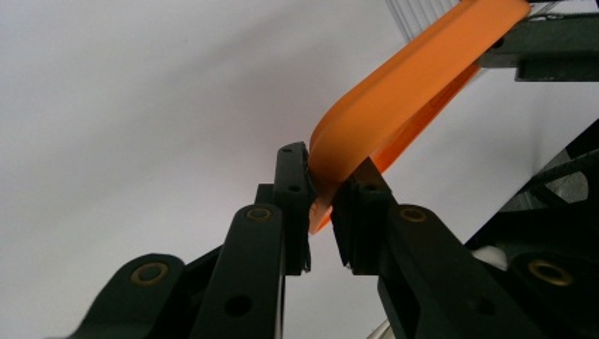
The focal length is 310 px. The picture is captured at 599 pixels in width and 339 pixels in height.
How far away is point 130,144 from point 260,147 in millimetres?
82

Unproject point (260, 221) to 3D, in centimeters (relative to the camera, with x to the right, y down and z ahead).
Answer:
(-0.9, 1.2, 7.1)

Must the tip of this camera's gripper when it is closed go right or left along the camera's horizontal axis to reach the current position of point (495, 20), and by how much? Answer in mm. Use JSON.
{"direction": "right", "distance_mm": 36}

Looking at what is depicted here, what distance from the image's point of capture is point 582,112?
33.3cm

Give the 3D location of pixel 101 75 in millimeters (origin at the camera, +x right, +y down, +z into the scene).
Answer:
(-119, -56, 182)

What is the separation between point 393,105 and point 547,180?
0.32 metres

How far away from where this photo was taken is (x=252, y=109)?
213mm

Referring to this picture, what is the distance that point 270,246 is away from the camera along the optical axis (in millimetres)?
62

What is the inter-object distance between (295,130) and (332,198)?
133 mm

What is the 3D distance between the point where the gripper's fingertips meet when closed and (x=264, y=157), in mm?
111

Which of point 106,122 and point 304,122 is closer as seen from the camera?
point 106,122

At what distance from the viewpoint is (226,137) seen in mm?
209

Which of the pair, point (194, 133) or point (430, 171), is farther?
point (430, 171)

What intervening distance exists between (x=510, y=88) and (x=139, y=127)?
327 mm

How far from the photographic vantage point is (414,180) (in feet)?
0.86

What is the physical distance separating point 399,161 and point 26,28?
0.26 metres

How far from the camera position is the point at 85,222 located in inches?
7.20

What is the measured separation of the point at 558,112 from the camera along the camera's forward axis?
12.63 inches

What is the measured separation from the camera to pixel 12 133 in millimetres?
169

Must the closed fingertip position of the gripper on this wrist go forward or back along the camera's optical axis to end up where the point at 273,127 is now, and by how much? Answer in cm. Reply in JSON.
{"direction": "forward", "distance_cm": 10.6}

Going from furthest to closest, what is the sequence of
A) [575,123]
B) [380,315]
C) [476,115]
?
[575,123]
[476,115]
[380,315]

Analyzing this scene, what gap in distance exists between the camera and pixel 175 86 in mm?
197

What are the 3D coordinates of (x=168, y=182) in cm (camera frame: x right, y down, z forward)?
(-8.4, 0.9, 19.8)

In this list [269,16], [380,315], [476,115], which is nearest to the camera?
[269,16]

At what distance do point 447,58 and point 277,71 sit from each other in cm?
16.0

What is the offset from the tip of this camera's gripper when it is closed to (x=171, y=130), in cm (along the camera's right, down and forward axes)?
(-9.2, -3.3, 8.3)

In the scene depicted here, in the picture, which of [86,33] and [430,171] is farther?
[430,171]
